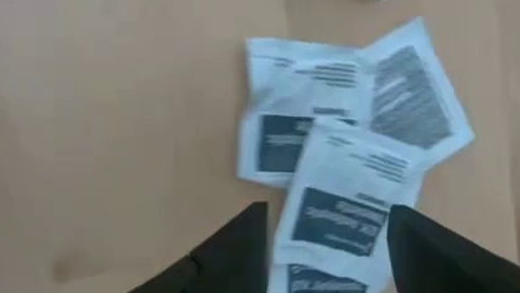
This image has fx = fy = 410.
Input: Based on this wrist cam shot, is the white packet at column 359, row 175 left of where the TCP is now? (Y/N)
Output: N.
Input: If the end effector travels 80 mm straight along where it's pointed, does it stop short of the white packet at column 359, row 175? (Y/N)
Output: N.
